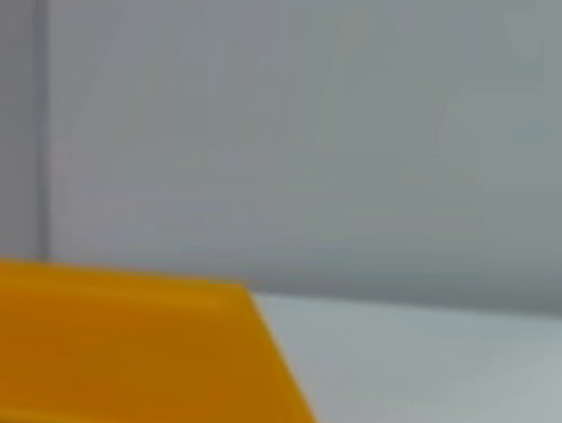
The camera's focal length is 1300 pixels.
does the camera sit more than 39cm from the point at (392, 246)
yes
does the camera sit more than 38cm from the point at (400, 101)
yes
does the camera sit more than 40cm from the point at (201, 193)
yes
